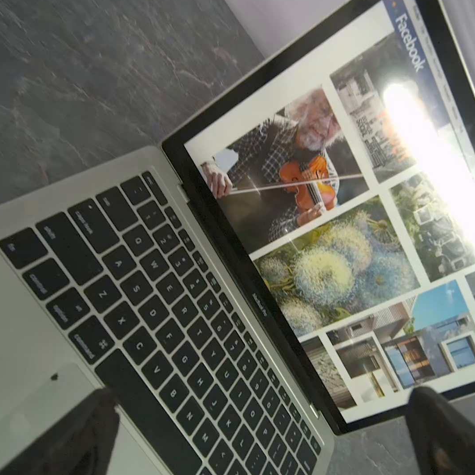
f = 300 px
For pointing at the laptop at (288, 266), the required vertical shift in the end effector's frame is down.
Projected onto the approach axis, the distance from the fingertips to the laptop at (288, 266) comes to 15.2 cm.
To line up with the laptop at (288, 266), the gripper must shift right.
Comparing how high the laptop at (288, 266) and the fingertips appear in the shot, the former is higher.
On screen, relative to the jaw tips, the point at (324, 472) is lower.
